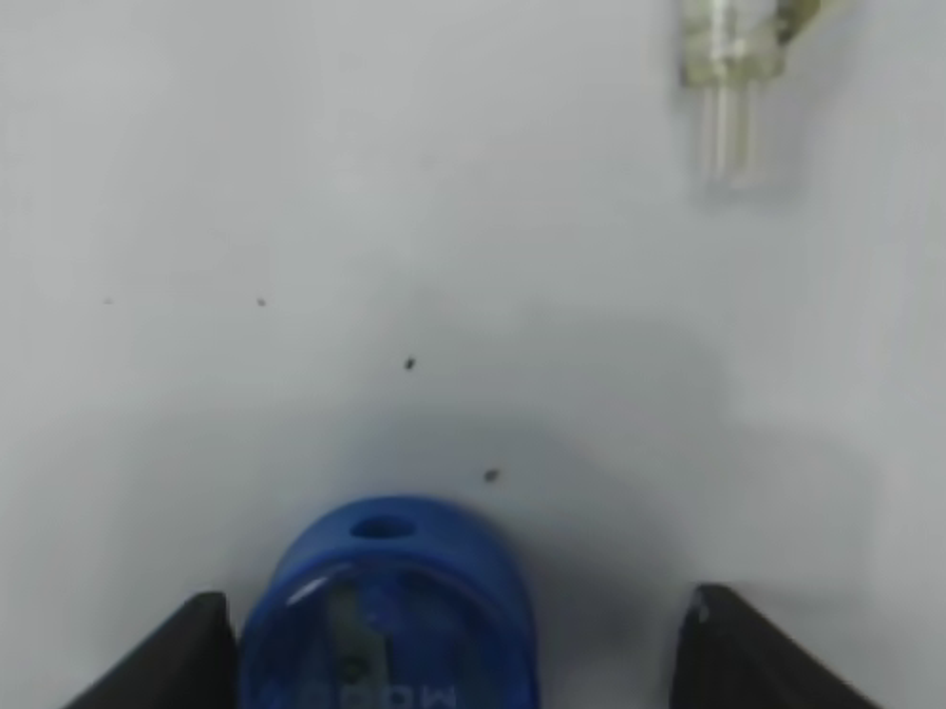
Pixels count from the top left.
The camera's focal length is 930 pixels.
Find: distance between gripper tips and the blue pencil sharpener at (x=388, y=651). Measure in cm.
1.6 centimeters.
